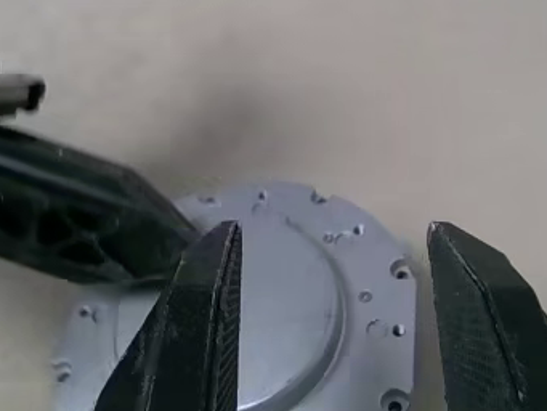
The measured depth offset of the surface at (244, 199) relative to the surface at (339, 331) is 3.1 centimeters.
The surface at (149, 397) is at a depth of 6.8 centimeters.
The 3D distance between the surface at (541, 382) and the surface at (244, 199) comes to 11.8 centimeters.
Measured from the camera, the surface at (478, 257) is 8.9 centimeters away.
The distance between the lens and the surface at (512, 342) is 7.4 centimeters.
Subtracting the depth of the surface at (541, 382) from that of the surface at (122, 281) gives 8.4 centimeters.
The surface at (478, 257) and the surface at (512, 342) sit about 1.7 centimeters from each other.
